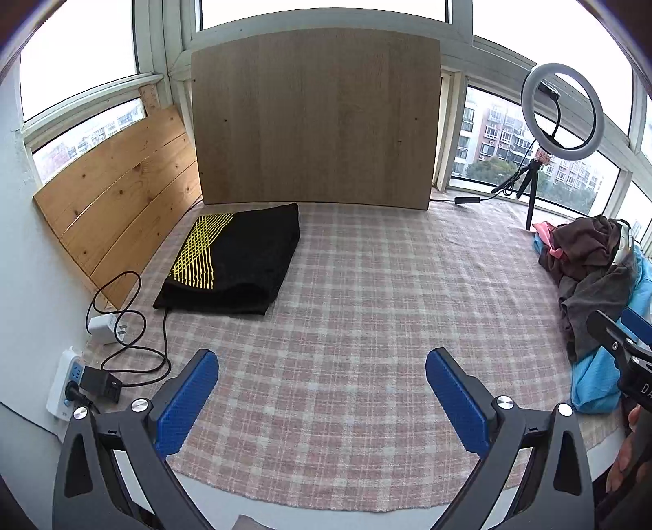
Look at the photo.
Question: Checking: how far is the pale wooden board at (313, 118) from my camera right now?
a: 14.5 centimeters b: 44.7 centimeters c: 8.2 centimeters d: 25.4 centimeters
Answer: b

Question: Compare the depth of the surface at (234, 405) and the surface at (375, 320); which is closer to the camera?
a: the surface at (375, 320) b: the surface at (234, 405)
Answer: b

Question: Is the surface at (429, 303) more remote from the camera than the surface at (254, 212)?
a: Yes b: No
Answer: b

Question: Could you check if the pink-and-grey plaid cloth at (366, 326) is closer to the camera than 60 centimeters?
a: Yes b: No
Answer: a

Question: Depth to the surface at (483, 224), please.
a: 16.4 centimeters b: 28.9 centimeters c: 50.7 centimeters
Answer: c

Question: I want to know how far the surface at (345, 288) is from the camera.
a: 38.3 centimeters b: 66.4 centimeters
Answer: a

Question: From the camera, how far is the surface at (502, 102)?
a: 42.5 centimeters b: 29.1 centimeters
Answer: a

